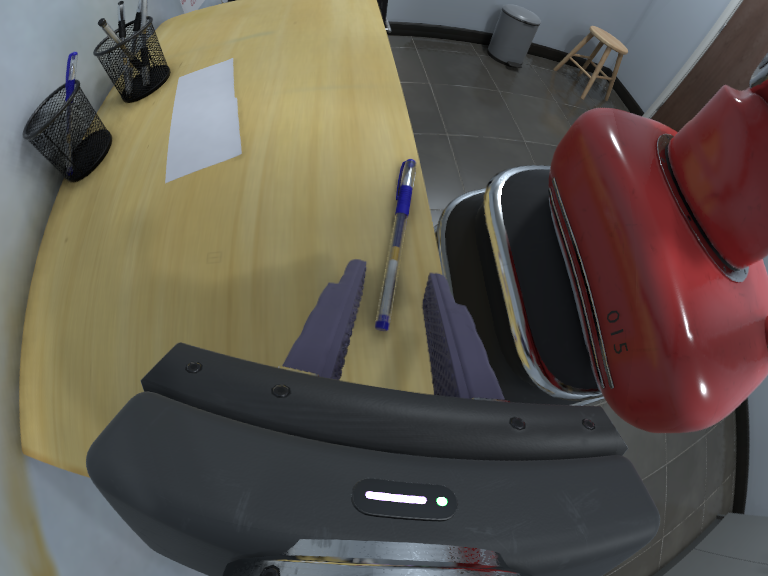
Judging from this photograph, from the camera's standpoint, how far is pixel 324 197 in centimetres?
25.5

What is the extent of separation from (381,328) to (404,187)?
0.12m

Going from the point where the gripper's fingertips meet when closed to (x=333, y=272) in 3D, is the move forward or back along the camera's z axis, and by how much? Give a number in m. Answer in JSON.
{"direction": "forward", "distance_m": 0.026}

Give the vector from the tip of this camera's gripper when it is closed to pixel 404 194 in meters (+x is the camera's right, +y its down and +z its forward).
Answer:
(0.009, -0.072, 0.041)

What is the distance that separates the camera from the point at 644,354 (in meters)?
0.18

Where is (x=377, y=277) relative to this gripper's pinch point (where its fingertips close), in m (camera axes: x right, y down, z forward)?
(-0.012, -0.005, 0.027)

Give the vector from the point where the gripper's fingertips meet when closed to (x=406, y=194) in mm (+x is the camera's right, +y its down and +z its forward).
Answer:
(11, -72, 41)

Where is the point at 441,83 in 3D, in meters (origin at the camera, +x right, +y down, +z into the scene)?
(0.301, -1.070, 1.427)

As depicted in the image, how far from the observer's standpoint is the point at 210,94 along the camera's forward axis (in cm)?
29.4

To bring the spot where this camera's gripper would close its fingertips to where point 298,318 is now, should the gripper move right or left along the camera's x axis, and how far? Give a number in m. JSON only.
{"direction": "left", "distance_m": 0.068}

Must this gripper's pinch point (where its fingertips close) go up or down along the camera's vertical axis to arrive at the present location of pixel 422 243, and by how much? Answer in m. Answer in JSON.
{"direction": "up", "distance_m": 0.032}

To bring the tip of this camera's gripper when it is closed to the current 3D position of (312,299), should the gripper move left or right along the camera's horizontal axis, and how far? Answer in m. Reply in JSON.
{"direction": "left", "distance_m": 0.058}

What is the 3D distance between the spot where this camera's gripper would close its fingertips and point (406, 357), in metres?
0.05

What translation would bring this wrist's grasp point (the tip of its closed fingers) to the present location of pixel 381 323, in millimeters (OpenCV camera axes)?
(-9, 27, 7)

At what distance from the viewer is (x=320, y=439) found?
61 mm

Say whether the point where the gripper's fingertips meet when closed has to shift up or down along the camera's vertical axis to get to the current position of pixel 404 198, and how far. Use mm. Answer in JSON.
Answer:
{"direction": "up", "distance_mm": 68}

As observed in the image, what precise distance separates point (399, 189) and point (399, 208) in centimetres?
2.6

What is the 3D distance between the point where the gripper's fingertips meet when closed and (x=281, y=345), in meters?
0.09

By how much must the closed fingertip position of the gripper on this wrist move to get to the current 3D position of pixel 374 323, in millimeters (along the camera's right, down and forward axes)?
(-14, 28, 16)
